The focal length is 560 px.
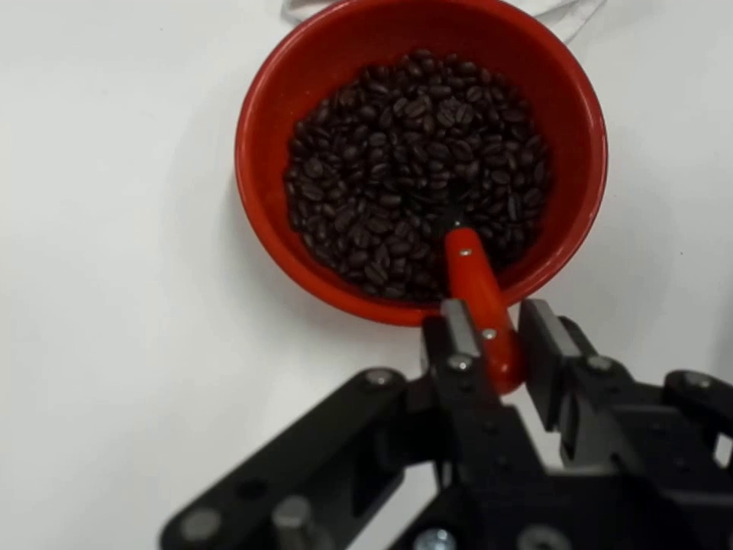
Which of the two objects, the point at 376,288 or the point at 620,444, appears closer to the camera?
the point at 620,444

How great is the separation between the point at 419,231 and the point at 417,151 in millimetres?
38

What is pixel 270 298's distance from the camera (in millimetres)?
283

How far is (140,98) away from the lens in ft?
1.033

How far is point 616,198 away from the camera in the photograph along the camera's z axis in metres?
0.287

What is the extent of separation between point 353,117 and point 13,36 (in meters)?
0.213

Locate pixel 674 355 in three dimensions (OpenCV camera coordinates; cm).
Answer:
(15.0, 3.9, 26.6)

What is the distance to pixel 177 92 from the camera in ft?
1.031

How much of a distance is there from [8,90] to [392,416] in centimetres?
32.0

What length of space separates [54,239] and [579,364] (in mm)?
275

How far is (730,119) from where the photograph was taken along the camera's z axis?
0.293 meters

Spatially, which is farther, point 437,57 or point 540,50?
point 437,57

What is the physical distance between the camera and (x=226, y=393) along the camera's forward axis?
27.4cm

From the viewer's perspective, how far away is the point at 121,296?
0.289m

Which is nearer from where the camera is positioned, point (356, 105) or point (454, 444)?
point (454, 444)

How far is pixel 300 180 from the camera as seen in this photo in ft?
0.871

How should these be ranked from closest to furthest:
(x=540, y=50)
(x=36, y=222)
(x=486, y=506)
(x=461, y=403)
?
(x=486, y=506)
(x=461, y=403)
(x=540, y=50)
(x=36, y=222)

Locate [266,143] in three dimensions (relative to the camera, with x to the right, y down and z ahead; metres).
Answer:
(-0.044, -0.059, 0.252)

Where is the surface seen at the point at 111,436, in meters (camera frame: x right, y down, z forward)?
(-0.122, 0.077, 0.274)

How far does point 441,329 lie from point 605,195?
7.04 inches

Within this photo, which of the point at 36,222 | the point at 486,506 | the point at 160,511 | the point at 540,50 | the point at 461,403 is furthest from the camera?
the point at 36,222

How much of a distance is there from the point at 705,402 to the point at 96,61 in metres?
0.338

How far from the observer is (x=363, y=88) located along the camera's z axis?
27.5 cm
